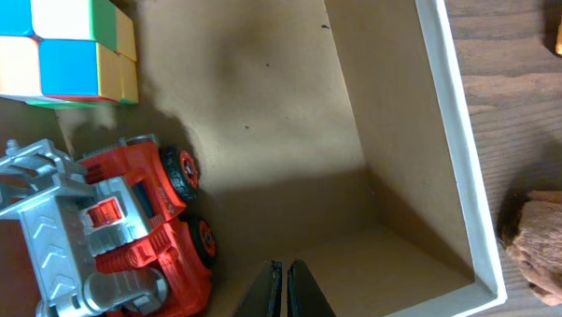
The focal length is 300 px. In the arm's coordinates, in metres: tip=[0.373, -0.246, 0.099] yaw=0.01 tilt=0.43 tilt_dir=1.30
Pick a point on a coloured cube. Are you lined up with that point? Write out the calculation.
Coloured cube: at (78, 64)
Spot straight below the gripper: (256, 213)
Gap right in the picture ~ -0.085 m
Gap up in the picture ~ 0.079 m
Picture right, in the arm's axes = (cos(yaw), sin(yaw)) = (cos(0.01), sin(0.01)) = (1.000, 0.010)
Picture up, in the arm's axes = (-sin(yaw), cos(yaw)) = (-0.010, 1.000)
Move = gap right * picture right + gap up * picture up = -0.085 * (1.000, 0.010) + 0.079 * (-0.010, 1.000) = (-0.086, 0.078) m
Goal = tip + move = (0.373, -0.246) + (-0.086, 0.078) = (0.287, -0.168) m
Length of the move = sqrt((-0.086)**2 + 0.078**2) = 0.116 m
Lined up (within 0.02 m)? 0.116 >= 0.02, so no
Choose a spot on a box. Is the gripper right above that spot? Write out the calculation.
Box: at (305, 89)
Spot straight below the gripper: (256, 213)
Gap right in the picture ~ 0.031 m
Gap up in the picture ~ 0.082 m
Picture right, in the arm's axes = (cos(yaw), sin(yaw)) = (cos(0.01), sin(0.01)) = (1.000, 0.010)
Picture up, in the arm's axes = (-sin(yaw), cos(yaw)) = (-0.010, 1.000)
Move = gap right * picture right + gap up * picture up = 0.031 * (1.000, 0.010) + 0.082 * (-0.010, 1.000) = (0.030, 0.082) m
Goal = tip + move = (0.373, -0.246) + (0.030, 0.082) = (0.403, -0.164) m
Length of the move = sqrt(0.030**2 + 0.082**2) = 0.087 m
Lined up (within 0.02 m)? 0.087 >= 0.02, so no
